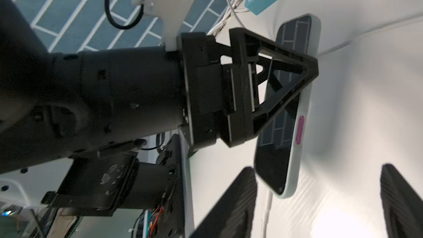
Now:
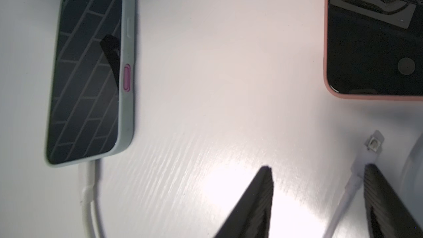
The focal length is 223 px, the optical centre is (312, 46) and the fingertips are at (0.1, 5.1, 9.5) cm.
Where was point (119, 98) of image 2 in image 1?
[293, 150]
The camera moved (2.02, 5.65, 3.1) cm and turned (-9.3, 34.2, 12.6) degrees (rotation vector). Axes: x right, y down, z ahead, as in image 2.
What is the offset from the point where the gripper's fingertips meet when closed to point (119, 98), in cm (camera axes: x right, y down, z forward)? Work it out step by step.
Same point in image 1: (293, 150)
Lens distortion: small, but non-square pixels can throw off triangulation
Estimated depth ≈ 17.3 cm
Right of the camera ≈ -15.1 cm
Down from the camera ≈ 3.7 cm
Offset = (right, down, depth) − fingertips = (-15.1, 3.7, 17.3) − (0.1, 5.1, 9.5) = (-15.2, -1.4, 7.8) cm
Between the fingers? no
